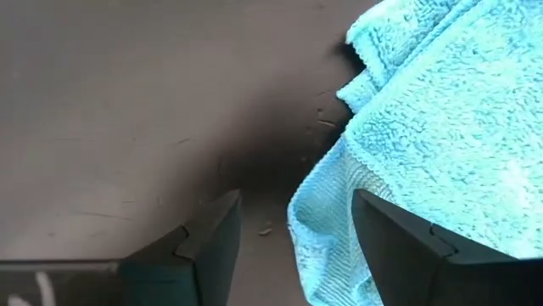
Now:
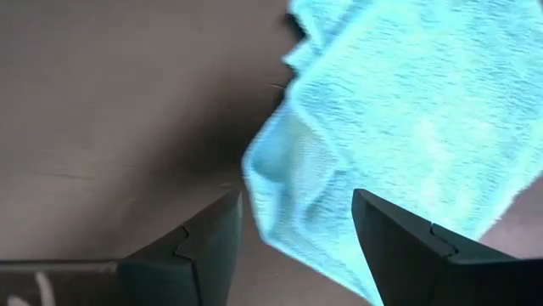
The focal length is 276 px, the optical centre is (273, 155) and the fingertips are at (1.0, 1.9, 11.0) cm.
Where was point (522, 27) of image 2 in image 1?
out of view
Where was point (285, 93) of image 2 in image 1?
[339, 132]
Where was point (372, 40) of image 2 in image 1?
[445, 71]
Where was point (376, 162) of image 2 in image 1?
[447, 217]
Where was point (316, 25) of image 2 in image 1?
[376, 54]
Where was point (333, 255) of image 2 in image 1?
out of view
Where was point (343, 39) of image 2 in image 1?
[408, 70]
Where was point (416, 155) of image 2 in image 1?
[500, 209]
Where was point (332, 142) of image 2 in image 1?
[394, 190]
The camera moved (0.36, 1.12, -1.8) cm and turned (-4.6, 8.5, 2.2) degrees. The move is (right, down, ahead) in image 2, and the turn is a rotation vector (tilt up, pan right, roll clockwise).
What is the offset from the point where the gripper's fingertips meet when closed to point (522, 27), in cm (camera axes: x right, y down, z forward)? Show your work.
Match in image 1: out of view, so can't triangulate
Depth by eye: about 16.2 cm
Right of the camera: about 14.8 cm
Down from the camera: about -7.6 cm
Offset = (right, down, depth) - fingertips = (14.8, -7.6, 16.2) - (1.0, 1.9, 11.0) = (13.8, -9.5, 5.2) cm
If I closed now, would that point be between the fingertips? no
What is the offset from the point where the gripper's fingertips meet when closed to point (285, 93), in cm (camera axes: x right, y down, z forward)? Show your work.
Match in image 1: (339, 132)
Lens distortion: small
With the camera's turn undone = (339, 132) rotated by (4.6, -8.5, -2.2) degrees = (296, 109)
Disparity in y = 109 - 93 = 16 px
Pixels from centre = 109 - 155 = -46 px
Depth = (focal length * move down - pixels from centre * move ahead) / disparity = (276 * 1.12 - (-46) * (-1.8)) / 16 = (309.12 - 82.8) / 16 = 226.32 / 16 = 14.1 cm
Right of the camera = (x - centre x) * depth / focal length = (285 - 273) * 14.1 / 276 = 0.6 cm
Down from the camera = (y - centre y) * depth / focal length = (93 - 155) * 14.1 / 276 = -3.2 cm
Offset = (right, down, depth) - fingertips = (0.6, -3.2, 14.1) - (1.0, 1.9, 11.0) = (-0.4, -5.1, 3.1) cm
If I closed now, would that point be between the fingertips? no
